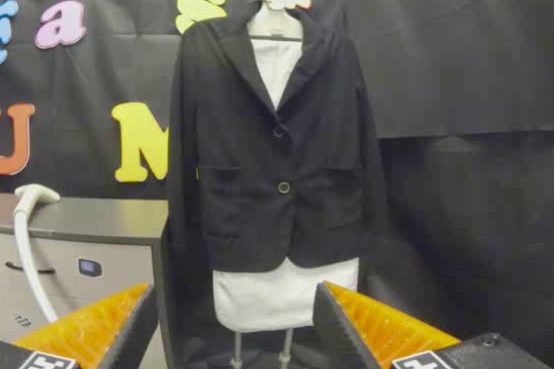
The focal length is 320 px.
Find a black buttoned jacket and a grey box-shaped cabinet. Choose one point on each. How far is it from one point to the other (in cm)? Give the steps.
Black buttoned jacket: at (277, 145), depth ≈ 63.7 cm
Grey box-shaped cabinet: at (74, 265), depth ≈ 49.3 cm
Difference across the image ≈ 45.0 cm
Depth difference = 63.7 - 49.3 = 14.4 cm
Straight-line distance = sqrt(difference across the image^2 + depth difference^2) = sqrt(45.0^2 + 14.4^2) = 47.2 cm
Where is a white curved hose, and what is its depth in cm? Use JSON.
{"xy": [28, 265], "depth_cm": 41.3}
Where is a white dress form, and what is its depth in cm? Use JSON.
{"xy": [283, 295], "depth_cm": 61.8}
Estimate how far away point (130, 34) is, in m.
1.03
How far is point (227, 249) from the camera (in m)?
0.61
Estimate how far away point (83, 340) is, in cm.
8.8
